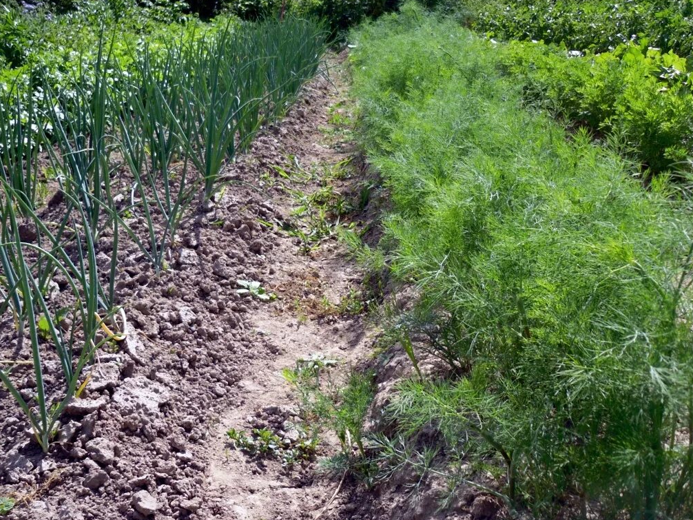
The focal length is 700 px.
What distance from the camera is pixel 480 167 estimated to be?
2.58 meters

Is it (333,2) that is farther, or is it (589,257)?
(333,2)

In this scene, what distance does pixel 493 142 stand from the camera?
9.81ft

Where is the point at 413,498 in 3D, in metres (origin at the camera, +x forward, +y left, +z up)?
(1.95, -0.19, -0.66)

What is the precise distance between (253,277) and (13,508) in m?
1.85

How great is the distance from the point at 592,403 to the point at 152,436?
58.1 inches

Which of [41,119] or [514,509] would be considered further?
[41,119]

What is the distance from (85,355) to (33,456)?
0.32 metres

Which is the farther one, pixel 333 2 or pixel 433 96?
pixel 333 2

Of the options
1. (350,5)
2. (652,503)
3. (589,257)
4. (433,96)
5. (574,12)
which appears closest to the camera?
(652,503)

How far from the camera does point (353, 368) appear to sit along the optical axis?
2.90 m

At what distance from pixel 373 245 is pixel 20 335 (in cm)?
183

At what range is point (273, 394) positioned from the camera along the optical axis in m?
2.82

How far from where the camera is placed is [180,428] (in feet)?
8.17

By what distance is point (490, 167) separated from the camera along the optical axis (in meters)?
2.48

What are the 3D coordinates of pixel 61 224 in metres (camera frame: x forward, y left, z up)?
(2.41, 0.98, 0.12)

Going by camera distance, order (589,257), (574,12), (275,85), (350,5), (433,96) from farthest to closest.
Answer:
(350,5)
(574,12)
(275,85)
(433,96)
(589,257)

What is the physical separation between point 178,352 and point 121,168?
173 cm

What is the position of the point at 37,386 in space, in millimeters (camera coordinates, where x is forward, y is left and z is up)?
(1971, 867, -356)

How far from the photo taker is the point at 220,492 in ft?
7.61

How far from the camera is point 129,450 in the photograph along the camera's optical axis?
2.23m

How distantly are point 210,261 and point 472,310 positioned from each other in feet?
6.05

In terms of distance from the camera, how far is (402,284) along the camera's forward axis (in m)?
3.07
